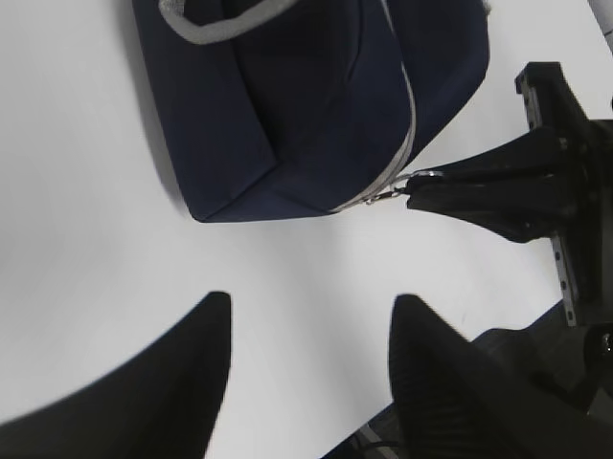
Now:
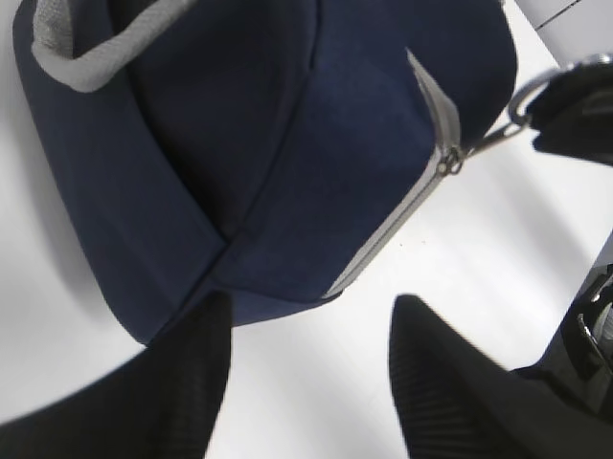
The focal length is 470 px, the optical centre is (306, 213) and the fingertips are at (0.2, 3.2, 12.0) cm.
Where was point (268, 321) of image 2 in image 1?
[289, 221]
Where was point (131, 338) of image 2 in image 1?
[191, 217]
